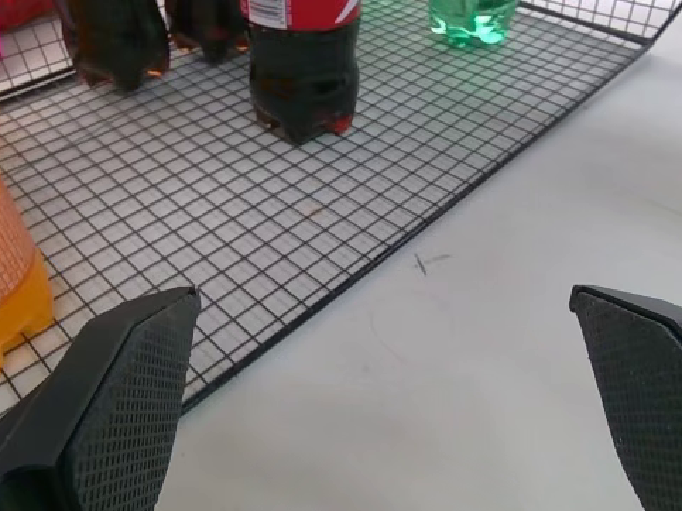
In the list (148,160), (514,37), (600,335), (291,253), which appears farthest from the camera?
(514,37)

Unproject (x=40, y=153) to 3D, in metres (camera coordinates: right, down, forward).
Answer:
(-0.169, -0.058, 0.307)

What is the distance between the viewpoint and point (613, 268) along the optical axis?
0.804 feet

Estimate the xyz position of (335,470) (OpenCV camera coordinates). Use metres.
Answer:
(-0.002, 0.070, 0.180)

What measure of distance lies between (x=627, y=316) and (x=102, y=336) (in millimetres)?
78

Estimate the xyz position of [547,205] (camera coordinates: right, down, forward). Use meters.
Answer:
(0.101, -0.025, 0.274)

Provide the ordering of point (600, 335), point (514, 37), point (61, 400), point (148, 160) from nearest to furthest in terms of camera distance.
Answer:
point (61, 400)
point (600, 335)
point (148, 160)
point (514, 37)

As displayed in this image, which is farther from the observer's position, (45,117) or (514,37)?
(514,37)

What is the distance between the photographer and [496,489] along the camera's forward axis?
17.5cm

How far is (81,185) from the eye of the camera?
28.7 centimetres

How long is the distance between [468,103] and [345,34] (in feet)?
0.35

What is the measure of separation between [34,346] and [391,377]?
140mm

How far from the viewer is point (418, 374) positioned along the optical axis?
207 millimetres

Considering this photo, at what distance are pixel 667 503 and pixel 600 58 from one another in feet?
1.24

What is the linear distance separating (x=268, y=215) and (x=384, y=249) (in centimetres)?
6.0

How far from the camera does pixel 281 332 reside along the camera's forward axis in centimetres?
22.0

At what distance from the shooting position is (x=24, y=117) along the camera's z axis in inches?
13.13

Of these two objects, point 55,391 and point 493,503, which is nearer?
point 55,391

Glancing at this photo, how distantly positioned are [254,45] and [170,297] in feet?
0.71

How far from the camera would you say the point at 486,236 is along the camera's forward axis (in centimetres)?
25.9

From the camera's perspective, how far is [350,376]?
8.15 inches

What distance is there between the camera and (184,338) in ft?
0.32
